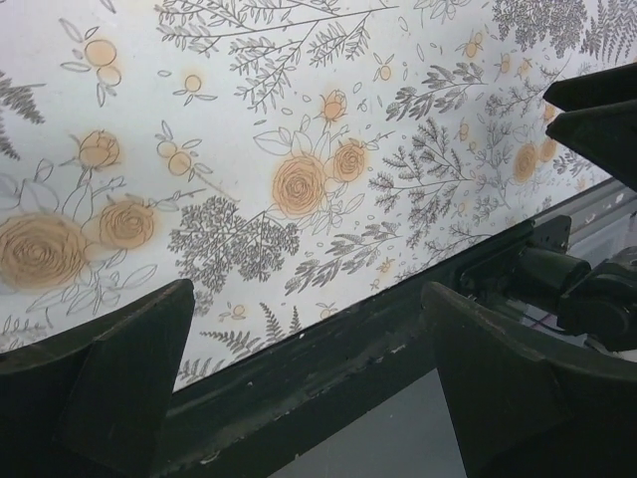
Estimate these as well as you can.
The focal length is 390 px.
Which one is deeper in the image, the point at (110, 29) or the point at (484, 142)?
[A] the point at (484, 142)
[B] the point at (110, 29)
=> [A] the point at (484, 142)
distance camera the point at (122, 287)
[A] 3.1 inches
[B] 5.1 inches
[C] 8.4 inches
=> [C] 8.4 inches
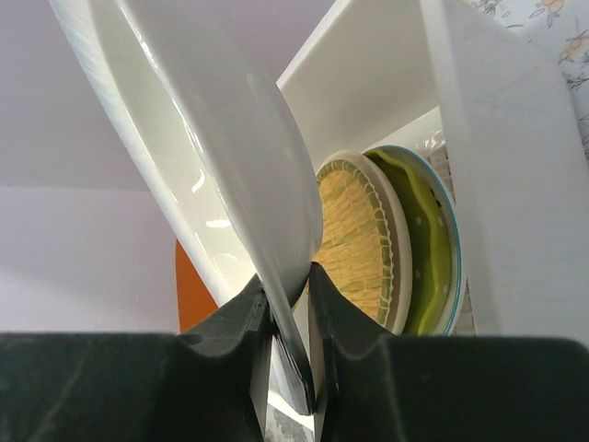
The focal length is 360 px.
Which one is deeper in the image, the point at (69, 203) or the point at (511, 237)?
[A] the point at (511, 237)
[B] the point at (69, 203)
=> [B] the point at (69, 203)
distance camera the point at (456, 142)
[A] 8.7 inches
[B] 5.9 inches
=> [B] 5.9 inches
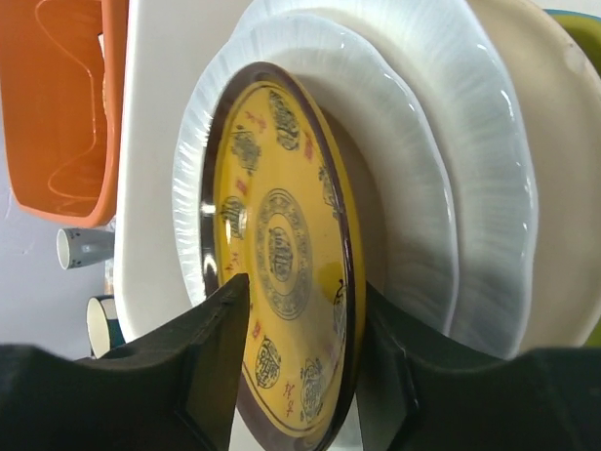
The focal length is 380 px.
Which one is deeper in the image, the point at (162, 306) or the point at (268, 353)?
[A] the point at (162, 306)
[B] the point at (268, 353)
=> [A] the point at (162, 306)
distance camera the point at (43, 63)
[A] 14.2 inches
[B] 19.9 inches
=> [B] 19.9 inches
